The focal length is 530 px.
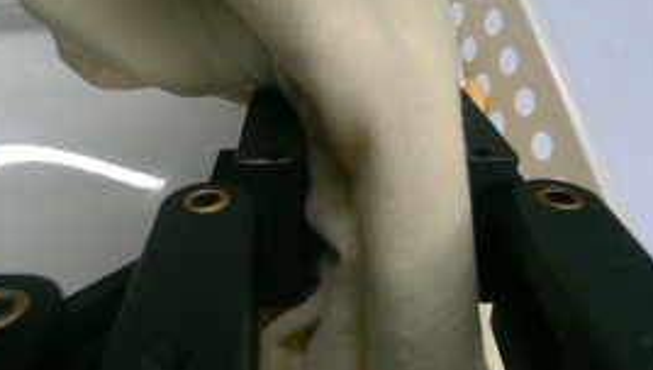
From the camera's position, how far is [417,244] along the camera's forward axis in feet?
0.253

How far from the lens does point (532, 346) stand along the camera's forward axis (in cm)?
7.5

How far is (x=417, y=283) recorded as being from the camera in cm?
7.6

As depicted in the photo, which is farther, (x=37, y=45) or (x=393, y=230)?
(x=37, y=45)

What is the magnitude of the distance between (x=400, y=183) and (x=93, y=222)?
141 mm

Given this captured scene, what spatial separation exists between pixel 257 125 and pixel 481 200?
0.041 m

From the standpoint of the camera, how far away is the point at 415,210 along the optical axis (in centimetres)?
7.8

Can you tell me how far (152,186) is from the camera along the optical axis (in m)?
0.194

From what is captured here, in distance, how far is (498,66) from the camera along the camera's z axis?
17.2 centimetres

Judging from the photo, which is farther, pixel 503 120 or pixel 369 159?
pixel 503 120

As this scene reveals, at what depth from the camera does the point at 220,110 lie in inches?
8.26

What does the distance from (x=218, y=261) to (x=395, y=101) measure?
0.037 meters

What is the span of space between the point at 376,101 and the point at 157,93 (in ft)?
0.480

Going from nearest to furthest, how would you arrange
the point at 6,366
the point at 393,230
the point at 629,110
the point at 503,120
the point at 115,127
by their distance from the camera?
the point at 6,366, the point at 393,230, the point at 503,120, the point at 115,127, the point at 629,110

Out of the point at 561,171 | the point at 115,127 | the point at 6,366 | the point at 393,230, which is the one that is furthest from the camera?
the point at 115,127

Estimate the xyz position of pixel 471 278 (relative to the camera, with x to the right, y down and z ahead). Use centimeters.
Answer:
(2.2, 1.4, 7.9)

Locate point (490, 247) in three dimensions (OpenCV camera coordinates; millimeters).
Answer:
(27, 10, 87)

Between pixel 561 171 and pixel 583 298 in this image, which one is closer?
pixel 583 298

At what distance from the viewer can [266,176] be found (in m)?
0.085

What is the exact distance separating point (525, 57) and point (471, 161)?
0.294ft

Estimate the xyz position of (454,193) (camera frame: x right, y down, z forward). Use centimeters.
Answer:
(1.9, 0.1, 8.1)

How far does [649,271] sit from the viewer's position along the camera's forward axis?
6.5 centimetres
